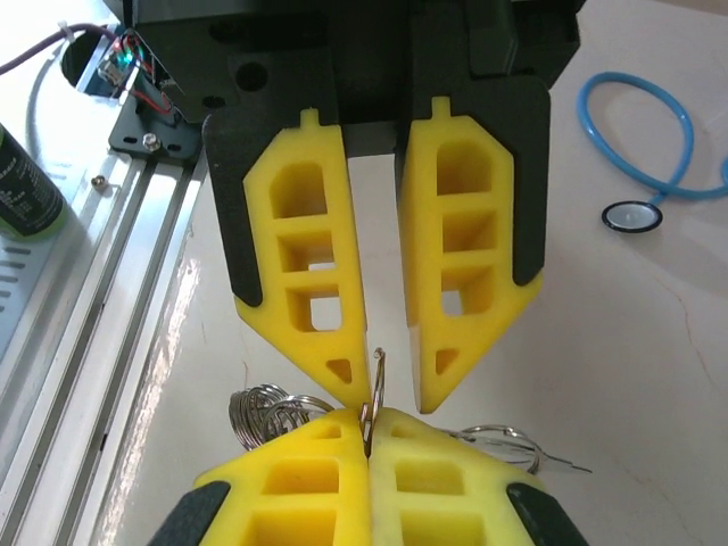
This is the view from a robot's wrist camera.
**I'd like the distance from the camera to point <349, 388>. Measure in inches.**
3.7in

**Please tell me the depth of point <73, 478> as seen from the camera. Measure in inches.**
10.4in

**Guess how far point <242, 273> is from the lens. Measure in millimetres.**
91mm

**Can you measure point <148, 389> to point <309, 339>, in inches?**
9.6in

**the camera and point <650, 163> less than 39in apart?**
Yes

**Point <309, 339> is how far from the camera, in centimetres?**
9.3cm

